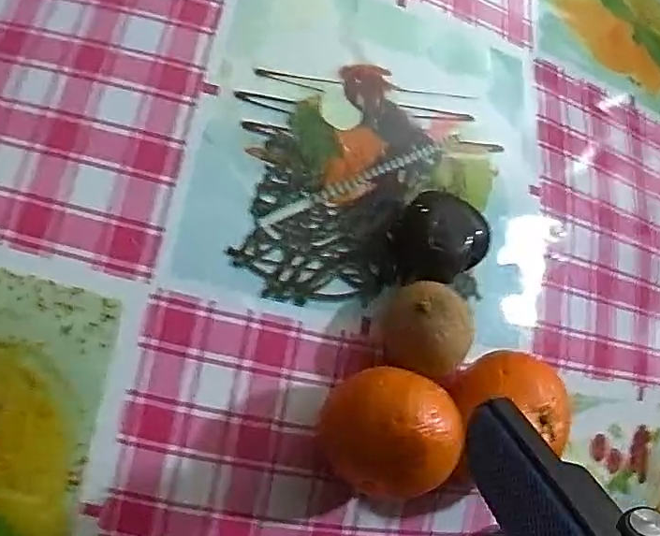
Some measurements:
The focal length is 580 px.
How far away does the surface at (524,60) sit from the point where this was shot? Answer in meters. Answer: ~0.213 m
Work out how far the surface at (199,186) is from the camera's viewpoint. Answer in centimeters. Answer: ~15.7 cm
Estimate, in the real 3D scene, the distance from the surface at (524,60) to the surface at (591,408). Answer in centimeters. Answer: ~13.5 cm
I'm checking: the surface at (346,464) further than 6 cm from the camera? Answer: yes
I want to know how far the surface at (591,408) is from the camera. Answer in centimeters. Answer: ~19.1 cm
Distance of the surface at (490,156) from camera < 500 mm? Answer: yes
